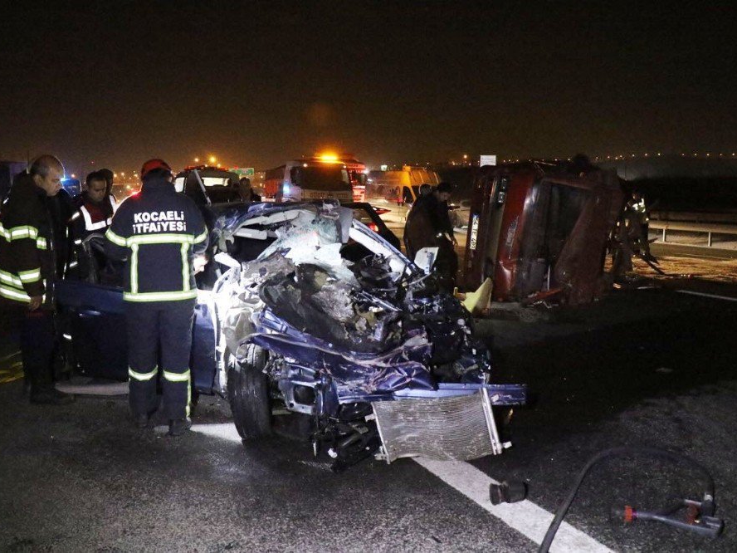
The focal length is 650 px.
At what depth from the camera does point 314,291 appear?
4.51 meters

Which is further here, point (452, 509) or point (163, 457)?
point (163, 457)

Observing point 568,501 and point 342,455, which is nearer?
point 568,501

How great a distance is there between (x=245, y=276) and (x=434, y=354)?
142 centimetres

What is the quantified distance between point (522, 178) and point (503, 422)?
15.6 ft

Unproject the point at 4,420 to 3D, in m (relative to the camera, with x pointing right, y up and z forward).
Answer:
(-2.68, -1.06, 4.80)

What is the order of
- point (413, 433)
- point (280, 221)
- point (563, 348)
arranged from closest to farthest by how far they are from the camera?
point (413, 433) < point (280, 221) < point (563, 348)

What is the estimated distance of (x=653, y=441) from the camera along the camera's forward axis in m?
4.51

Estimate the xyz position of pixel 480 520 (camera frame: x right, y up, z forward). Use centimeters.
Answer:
(58, -127, 342)

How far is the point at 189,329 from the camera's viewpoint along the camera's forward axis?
14.9 ft

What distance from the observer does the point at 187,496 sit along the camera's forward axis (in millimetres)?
3686

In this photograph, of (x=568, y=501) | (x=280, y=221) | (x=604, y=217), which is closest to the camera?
(x=568, y=501)

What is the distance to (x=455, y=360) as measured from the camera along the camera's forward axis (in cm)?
467

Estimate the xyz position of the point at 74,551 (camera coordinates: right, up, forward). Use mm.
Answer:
(-1412, -1320, 3132)

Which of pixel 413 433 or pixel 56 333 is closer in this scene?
pixel 413 433

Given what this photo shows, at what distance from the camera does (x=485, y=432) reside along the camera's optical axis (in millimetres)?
4045

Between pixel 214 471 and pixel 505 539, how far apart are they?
179 cm

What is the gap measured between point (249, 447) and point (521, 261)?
541 cm

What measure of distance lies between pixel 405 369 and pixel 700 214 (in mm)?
22448

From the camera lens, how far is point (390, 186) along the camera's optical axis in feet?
111

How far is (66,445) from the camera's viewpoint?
437 cm

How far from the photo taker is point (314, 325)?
4.18 m

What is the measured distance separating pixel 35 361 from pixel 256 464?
88.0 inches
